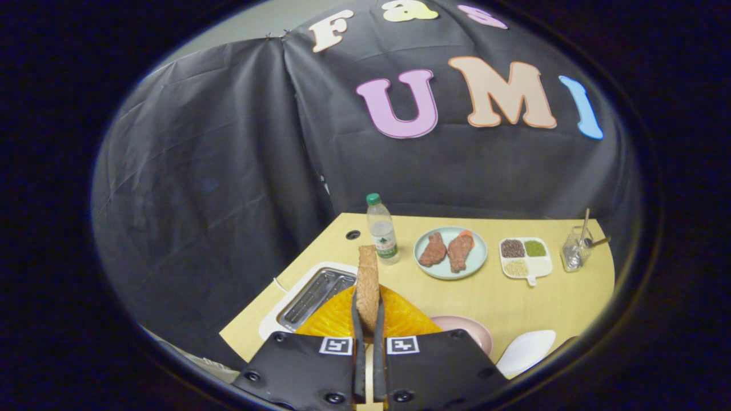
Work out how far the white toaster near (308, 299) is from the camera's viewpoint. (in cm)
It's 27.9 cm away.

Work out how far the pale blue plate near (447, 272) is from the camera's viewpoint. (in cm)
It's 42.7 cm away.

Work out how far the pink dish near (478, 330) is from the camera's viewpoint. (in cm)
It's 24.3 cm away.

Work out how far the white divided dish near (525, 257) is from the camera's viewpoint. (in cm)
It's 35.5 cm away.

